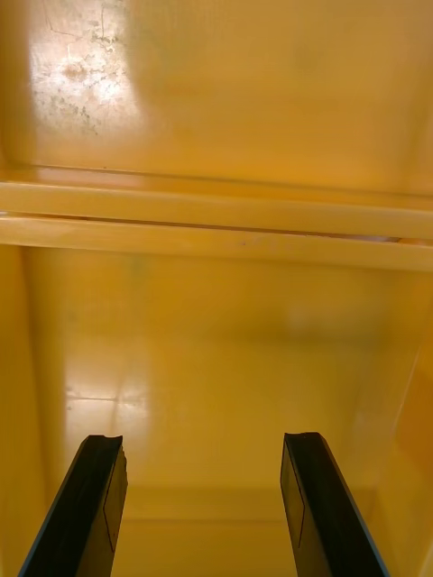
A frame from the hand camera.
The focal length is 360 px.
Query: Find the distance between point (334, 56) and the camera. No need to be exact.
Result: About 21 cm
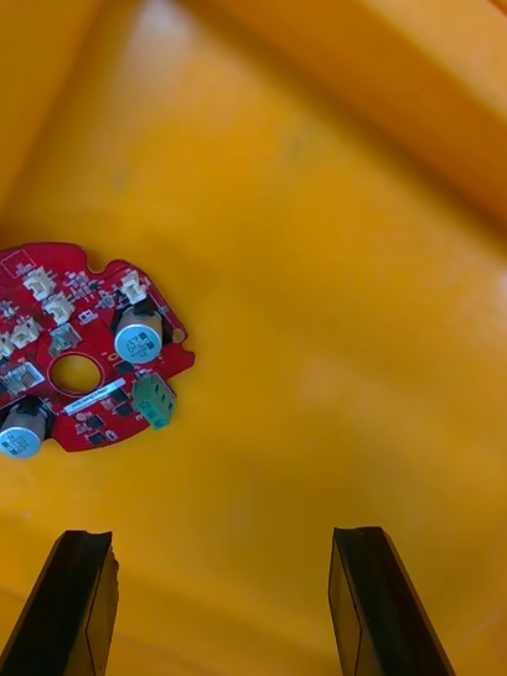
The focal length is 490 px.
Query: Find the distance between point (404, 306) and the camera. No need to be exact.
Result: About 19 cm
